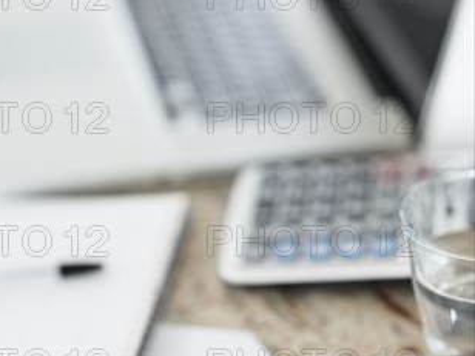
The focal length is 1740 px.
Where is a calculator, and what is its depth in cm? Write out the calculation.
Location: (318, 221)
Opposite edges: (207, 242), (454, 165)
Size in the image = sqrt((454 - 207)^2 + (242 - 165)^2) = 259 px
True size ≈ 14.5 cm
Depth = focal length * true size / size in the image = 1740 * 14.5 / 259 = 97.4 cm
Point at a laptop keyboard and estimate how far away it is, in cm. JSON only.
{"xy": [213, 43], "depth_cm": 123.0}
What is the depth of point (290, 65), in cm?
118.3
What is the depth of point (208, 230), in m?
1.03
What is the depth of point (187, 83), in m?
1.16
